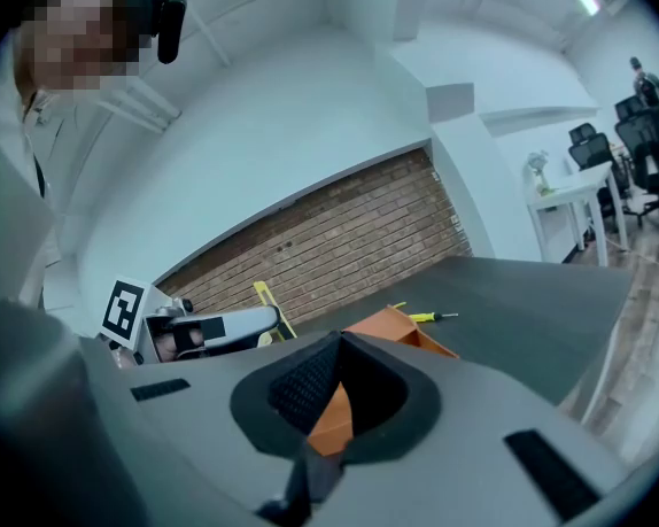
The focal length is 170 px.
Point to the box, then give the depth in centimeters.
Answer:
(405,330), 30.7 centimeters

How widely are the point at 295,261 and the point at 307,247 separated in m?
0.112

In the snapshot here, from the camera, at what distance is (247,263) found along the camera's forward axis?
1.114m

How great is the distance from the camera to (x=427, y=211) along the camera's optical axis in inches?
37.35

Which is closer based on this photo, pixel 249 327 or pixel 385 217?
pixel 249 327

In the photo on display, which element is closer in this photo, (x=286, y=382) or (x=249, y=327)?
(x=286, y=382)

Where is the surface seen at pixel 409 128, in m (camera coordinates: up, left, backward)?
(0.809, -0.471, -0.802)

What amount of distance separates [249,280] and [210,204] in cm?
56.2

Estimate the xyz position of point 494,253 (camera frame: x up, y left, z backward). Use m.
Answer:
(0.042, -0.908, -0.729)

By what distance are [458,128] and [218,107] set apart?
1728 mm

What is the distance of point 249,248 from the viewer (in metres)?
1.104

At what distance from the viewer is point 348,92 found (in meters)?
0.827

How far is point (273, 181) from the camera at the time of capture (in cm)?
92.1

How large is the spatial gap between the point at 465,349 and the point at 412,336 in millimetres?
104

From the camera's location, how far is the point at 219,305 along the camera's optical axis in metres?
1.165

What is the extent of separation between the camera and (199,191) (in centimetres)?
99.0

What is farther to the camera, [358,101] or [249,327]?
[358,101]

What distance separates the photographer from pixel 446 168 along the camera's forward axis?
814 mm
